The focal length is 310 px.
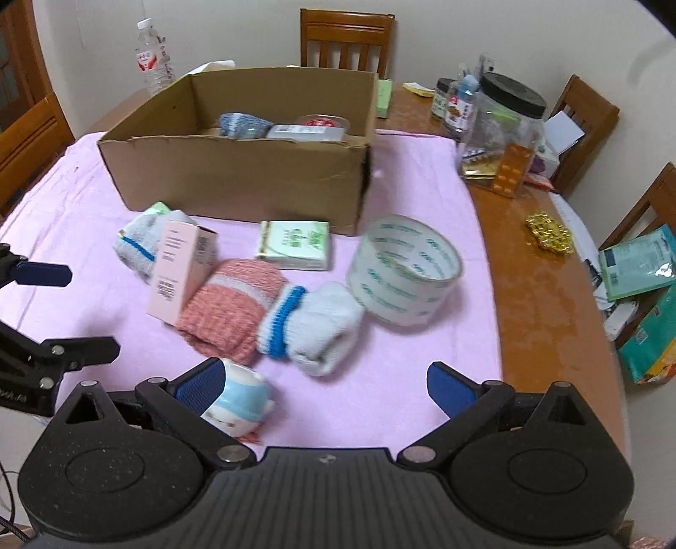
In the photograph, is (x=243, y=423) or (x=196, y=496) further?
(x=243, y=423)

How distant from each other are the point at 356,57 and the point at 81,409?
138.7 centimetres

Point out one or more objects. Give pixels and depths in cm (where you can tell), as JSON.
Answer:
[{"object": "small blue figurine", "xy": [237, 400], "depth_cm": 18.7}, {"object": "cardboard box", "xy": [237, 177]}, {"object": "red-lidded tub", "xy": [323, 122]}, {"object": "jar", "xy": [503, 122]}, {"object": "bench", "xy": [544, 270]}, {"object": "blue-grey sock", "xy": [243, 124]}]

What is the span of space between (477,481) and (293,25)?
147.2 centimetres

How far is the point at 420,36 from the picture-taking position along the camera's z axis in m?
0.876

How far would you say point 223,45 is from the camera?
102.2 cm

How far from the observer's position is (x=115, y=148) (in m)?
0.263

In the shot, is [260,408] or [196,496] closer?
[196,496]

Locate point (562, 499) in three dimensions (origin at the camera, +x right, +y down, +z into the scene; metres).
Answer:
(0.042, 0.038, 0.037)

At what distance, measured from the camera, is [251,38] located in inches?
39.75

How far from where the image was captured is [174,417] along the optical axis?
67 mm

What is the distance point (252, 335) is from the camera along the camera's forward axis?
23.1cm

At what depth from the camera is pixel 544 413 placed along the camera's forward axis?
2.61 inches

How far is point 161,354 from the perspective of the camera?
0.229 meters

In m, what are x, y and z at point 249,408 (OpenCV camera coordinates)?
(-0.056, 0.074, 0.189)

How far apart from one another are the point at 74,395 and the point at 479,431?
11.3cm

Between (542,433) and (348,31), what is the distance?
4.470 ft

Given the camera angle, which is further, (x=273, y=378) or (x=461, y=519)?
(x=273, y=378)
